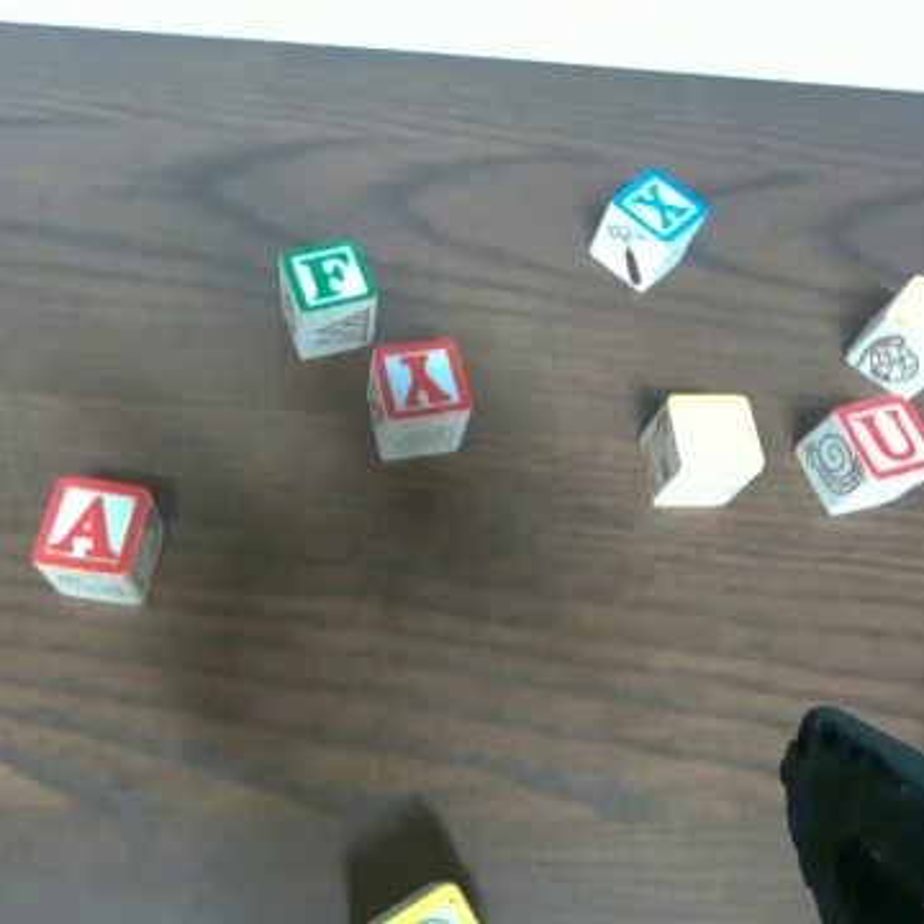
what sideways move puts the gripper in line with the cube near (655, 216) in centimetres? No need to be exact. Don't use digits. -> eleven centimetres right
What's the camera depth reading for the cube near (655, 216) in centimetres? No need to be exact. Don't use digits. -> thirty-three centimetres
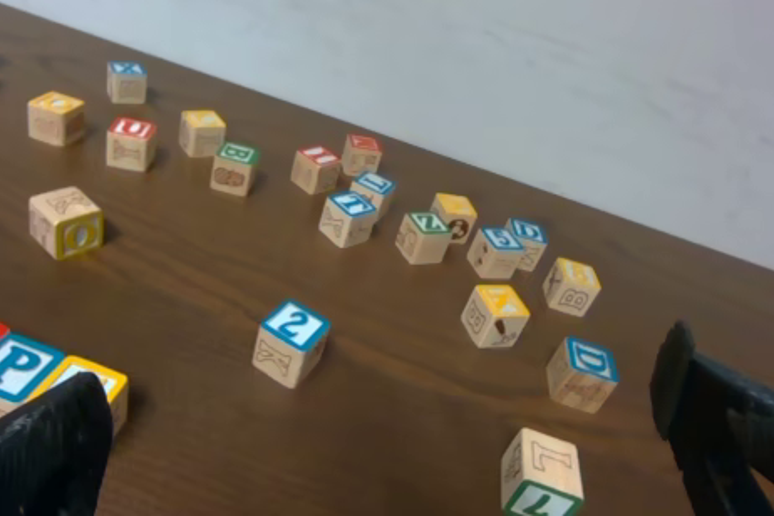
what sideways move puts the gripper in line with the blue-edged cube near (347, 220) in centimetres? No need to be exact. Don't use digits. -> two centimetres left
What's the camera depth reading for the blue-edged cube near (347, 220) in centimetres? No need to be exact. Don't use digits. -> forty-one centimetres
